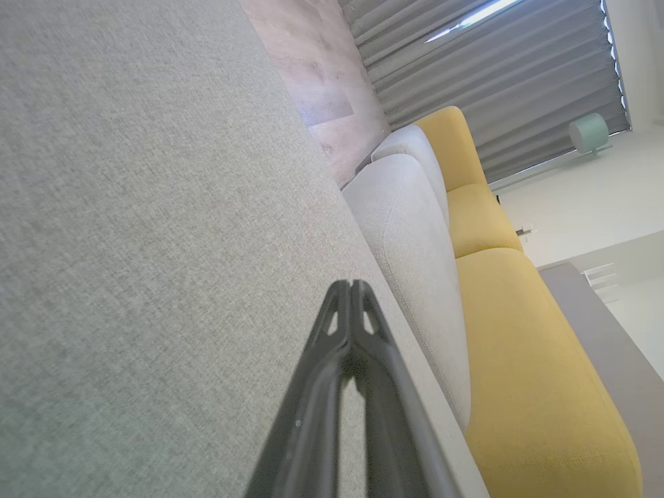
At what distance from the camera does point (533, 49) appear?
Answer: Point (533, 49) is at a depth of 295 cm.
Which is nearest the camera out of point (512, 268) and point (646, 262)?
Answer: From the camera's viewpoint, the closer of point (512, 268) and point (646, 262) is point (512, 268).
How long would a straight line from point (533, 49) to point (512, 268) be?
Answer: The estimated distance from point (512, 268) to point (533, 49) is 263 cm.
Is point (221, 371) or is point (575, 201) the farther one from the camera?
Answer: In terms of distance to the camera, between point (221, 371) and point (575, 201) the larger belongs to point (575, 201).
